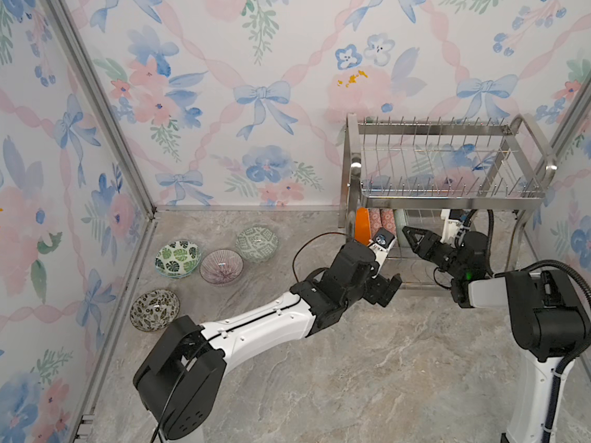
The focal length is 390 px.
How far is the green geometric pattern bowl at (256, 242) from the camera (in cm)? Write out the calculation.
Endpoints: (243, 256), (270, 229)
Real size: about 10.8 cm
Size in the image = sqrt((270 - 243)^2 + (256 - 229)^2) = 38 px
Distance from the camera = focal length * real size / size in the image = 390 * 10.8 / 38 = 110.8 cm
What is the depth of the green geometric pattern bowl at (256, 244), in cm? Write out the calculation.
Endpoints: (241, 229), (270, 258)
Real size: about 11.4 cm
Size in the image = sqrt((270 - 241)^2 + (258 - 229)^2) = 41 px
Distance from the camera = focal length * real size / size in the image = 390 * 11.4 / 41 = 108.4 cm
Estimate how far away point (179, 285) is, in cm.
105.1
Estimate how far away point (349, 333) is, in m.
0.964
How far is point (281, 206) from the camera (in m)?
1.269
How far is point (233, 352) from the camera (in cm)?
48.7
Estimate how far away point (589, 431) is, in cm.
82.0
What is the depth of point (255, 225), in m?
1.194
